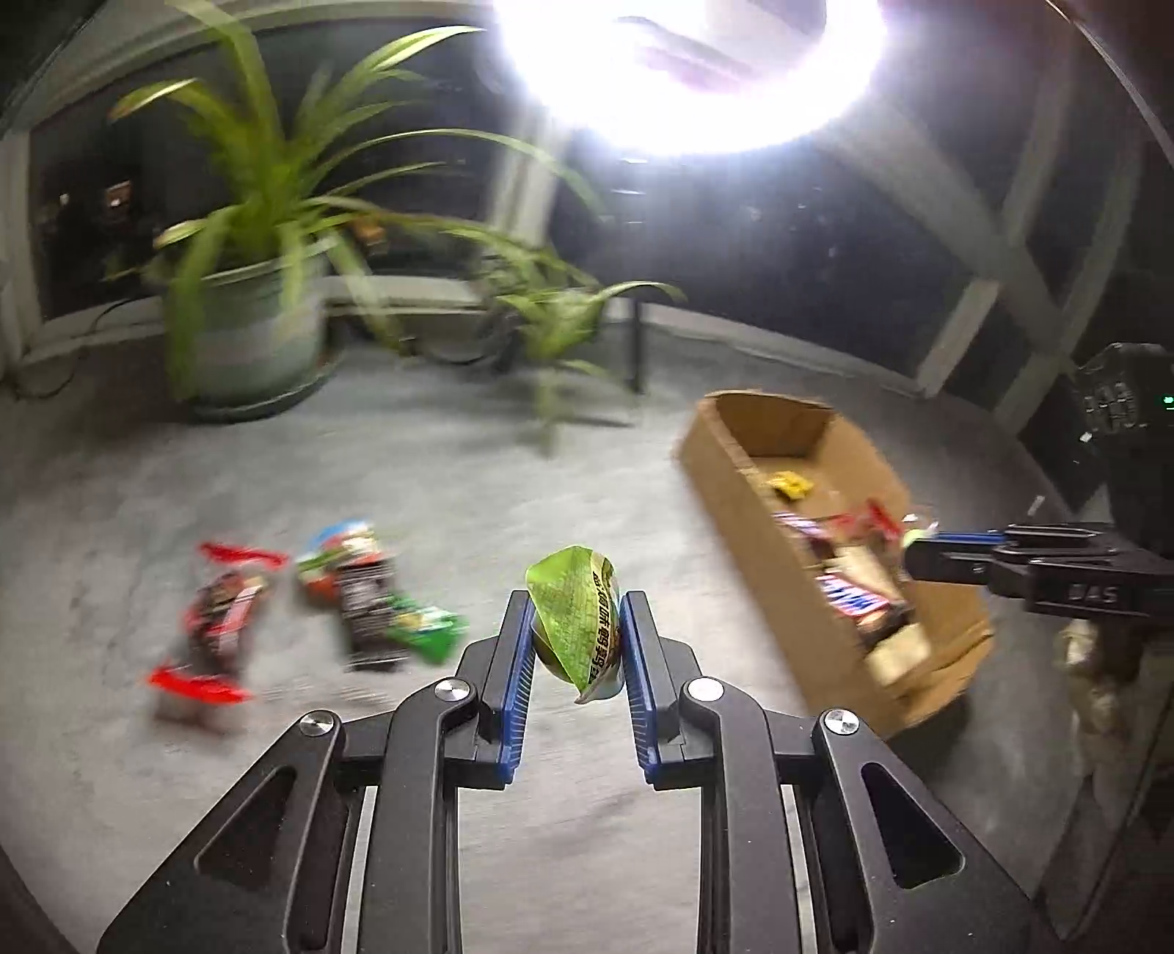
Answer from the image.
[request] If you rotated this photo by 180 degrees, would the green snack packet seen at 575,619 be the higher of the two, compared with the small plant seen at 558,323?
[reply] yes
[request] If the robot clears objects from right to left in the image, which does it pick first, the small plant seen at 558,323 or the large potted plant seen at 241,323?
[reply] the small plant
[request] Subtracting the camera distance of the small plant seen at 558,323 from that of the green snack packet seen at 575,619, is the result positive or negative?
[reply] negative
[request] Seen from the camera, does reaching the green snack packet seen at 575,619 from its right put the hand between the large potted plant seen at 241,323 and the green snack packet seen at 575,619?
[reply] no
